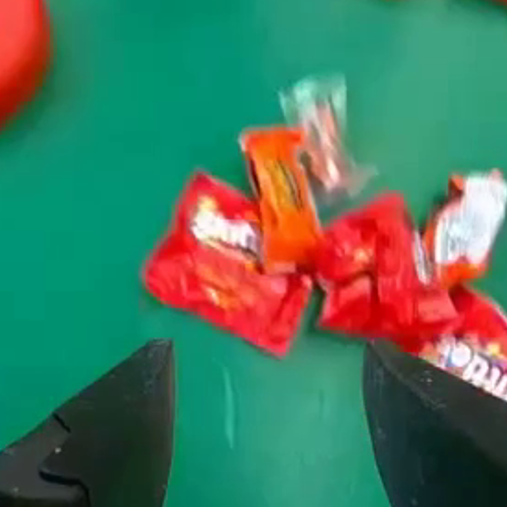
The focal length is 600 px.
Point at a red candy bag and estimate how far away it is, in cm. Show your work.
Position in the image: (205, 277)
Edge pixels: (169, 230), (306, 299)
Size in the image = sqrt((306 - 169)^2 + (299 - 230)^2) = 153 px
True size ≈ 7.9 cm
Distance = focal length * true size / size in the image = 600 * 7.9 / 153 = 31.0 cm
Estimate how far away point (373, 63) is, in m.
0.365
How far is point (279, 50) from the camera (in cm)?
36.3
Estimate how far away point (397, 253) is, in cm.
30.5
